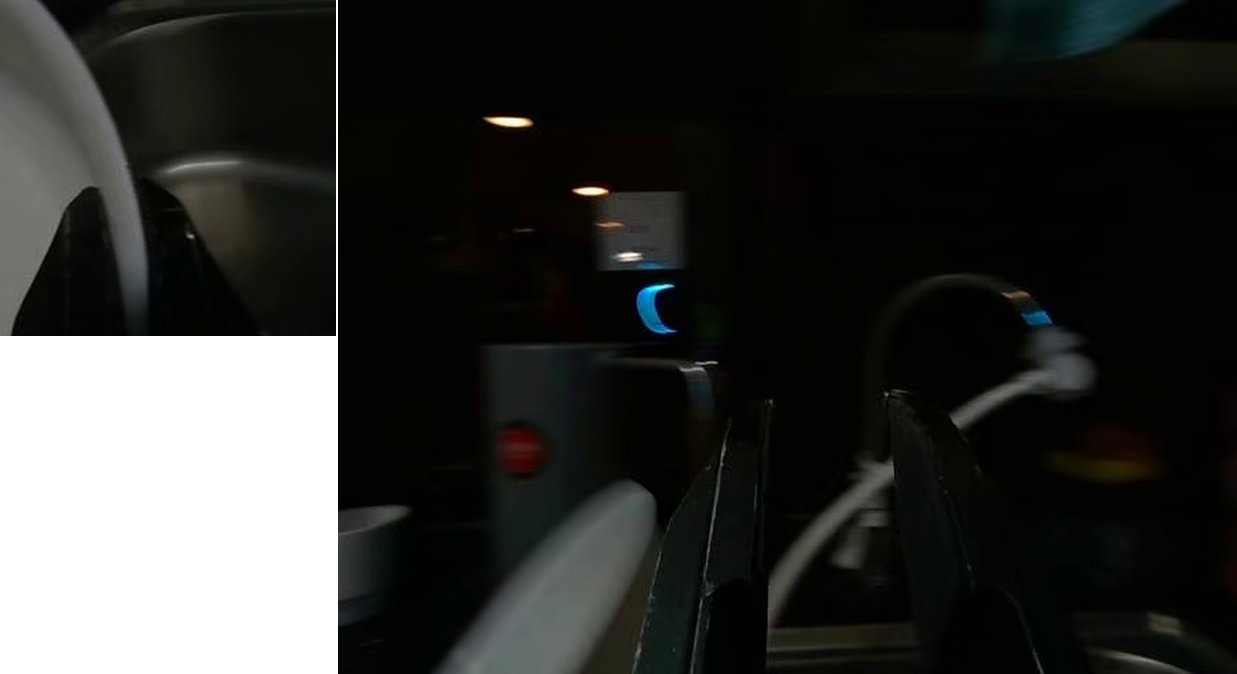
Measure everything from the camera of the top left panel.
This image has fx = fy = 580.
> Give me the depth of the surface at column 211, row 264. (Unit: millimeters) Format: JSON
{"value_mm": 79}
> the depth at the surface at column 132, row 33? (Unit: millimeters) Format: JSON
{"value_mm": 508}
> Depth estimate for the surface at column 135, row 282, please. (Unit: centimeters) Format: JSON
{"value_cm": 7.6}
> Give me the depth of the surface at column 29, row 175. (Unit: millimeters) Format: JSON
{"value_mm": 115}
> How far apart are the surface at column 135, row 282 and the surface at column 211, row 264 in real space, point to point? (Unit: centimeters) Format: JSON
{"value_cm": 1.0}
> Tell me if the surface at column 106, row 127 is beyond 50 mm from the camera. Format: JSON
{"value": true}
